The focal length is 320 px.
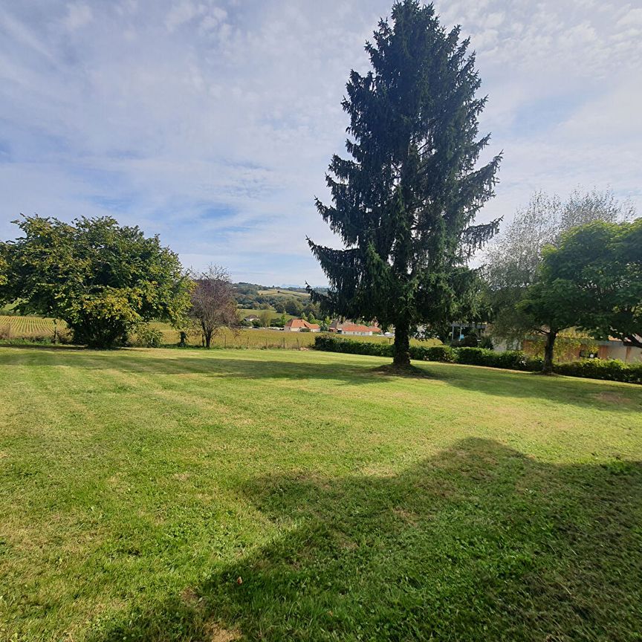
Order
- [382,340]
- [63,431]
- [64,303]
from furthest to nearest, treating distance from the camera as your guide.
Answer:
[382,340] > [64,303] > [63,431]

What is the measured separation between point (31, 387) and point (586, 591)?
33.2ft

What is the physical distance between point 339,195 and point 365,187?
1.21 meters

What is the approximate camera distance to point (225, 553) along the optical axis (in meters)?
2.36

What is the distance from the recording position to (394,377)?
1240cm

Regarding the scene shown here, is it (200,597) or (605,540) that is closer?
(200,597)

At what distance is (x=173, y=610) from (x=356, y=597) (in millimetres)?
1083

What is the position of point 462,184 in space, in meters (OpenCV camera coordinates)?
(5.73, -5.52, 12.95)

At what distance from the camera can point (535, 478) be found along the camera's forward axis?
3.82 m

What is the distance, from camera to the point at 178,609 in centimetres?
186

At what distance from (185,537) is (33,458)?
2633 mm

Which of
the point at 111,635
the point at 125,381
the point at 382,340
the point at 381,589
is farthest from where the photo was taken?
the point at 382,340

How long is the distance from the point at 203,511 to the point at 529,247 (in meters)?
24.7

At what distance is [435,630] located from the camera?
1791 mm

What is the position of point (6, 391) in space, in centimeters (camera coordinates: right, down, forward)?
(-682, 154, 693)

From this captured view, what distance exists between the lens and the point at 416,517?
2.89 meters

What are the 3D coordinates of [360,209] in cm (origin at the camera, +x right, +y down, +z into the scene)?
(169, -486, 1389)

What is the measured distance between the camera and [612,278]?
40.3 feet

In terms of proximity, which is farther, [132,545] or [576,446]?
[576,446]

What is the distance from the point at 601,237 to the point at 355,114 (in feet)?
38.7

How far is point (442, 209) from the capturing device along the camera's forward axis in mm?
12961

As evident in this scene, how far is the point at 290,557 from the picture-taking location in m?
2.33
